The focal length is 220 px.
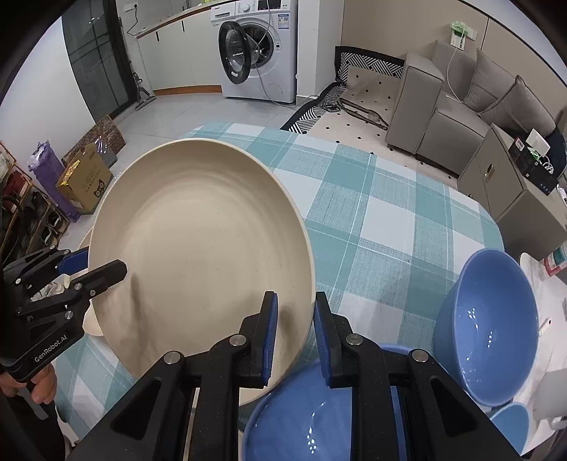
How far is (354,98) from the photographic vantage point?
1375mm

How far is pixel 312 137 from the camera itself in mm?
370

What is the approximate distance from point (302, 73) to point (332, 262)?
139.3 cm

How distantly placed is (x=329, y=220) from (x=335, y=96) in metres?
1.542

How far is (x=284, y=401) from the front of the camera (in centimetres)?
12.5

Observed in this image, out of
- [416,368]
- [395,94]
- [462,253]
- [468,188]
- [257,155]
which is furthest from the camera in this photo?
[395,94]

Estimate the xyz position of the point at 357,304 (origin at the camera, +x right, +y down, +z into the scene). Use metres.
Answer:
(0.071, 0.066, 0.229)

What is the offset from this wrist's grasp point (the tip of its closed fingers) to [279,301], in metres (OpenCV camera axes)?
(-0.010, 0.001, 0.010)

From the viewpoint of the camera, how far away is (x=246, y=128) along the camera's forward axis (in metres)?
0.390

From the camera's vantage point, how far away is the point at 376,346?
7.1cm

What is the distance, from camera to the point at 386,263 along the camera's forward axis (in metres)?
0.252

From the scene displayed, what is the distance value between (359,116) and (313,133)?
0.421 m

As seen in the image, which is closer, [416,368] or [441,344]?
[416,368]

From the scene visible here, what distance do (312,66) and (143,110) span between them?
5.849 feet

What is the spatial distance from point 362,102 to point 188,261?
5.715 ft

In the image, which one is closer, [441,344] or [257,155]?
[441,344]

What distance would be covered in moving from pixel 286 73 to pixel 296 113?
11.99 inches

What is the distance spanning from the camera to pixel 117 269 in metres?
0.132

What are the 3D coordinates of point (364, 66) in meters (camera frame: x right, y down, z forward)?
(0.558, -1.401, 1.205)

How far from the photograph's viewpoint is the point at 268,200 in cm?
13.9

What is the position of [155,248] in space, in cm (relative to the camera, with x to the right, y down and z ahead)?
(-11.1, 0.2, 15.0)

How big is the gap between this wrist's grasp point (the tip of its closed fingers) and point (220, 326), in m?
0.058

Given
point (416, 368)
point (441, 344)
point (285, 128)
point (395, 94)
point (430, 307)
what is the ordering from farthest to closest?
point (395, 94)
point (285, 128)
point (430, 307)
point (441, 344)
point (416, 368)

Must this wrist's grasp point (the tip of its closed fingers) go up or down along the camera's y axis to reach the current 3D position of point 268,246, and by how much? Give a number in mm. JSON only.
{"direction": "up", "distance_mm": 35}

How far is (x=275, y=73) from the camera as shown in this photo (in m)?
1.093

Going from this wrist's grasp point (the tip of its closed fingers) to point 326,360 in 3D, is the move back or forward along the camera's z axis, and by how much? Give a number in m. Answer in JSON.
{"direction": "back", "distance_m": 0.057}

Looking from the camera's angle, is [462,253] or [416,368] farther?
[462,253]
